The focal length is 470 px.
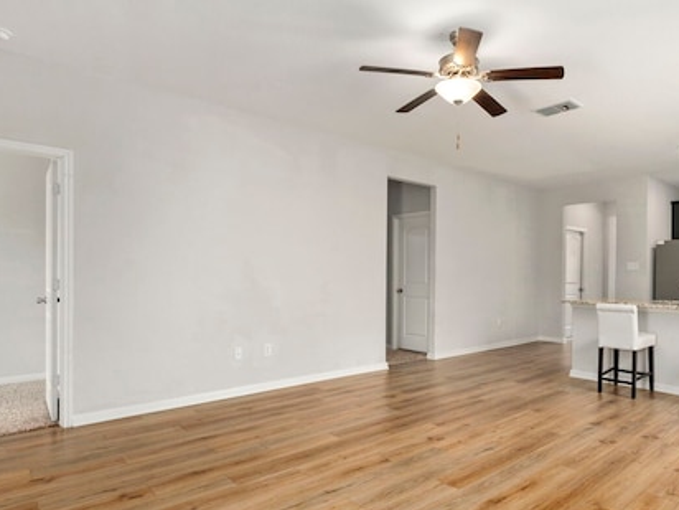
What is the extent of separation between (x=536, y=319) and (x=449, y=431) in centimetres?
529

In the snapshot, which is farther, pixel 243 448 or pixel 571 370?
pixel 571 370

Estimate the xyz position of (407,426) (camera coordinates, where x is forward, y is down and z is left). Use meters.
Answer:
(3.70, 1.37, -0.57)

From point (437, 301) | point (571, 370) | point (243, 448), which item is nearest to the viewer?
point (243, 448)

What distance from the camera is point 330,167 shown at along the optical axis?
5457mm

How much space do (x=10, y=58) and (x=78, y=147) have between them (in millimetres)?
696

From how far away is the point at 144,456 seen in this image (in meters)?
3.34

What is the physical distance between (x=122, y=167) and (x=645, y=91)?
438cm

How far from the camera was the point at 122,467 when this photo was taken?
317 centimetres

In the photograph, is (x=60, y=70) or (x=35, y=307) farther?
(x=35, y=307)

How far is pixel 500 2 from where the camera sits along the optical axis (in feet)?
8.59

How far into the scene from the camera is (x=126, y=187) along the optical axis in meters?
4.29

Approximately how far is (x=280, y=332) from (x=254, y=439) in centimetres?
161

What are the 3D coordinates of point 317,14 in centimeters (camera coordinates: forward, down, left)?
(294, -143, 10)

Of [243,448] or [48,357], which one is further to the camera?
[48,357]

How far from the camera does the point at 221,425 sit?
3.93 metres

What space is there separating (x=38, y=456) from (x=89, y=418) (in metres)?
0.63

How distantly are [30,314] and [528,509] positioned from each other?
5578mm

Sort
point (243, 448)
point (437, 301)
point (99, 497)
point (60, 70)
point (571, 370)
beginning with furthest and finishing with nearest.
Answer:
point (437, 301) → point (571, 370) → point (60, 70) → point (243, 448) → point (99, 497)

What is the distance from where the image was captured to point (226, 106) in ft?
15.6

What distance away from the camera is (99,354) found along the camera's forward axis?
413 cm

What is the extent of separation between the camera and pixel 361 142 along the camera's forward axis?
18.6 ft

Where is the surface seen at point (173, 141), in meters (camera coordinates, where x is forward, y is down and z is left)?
(4.53, -1.00, 1.42)
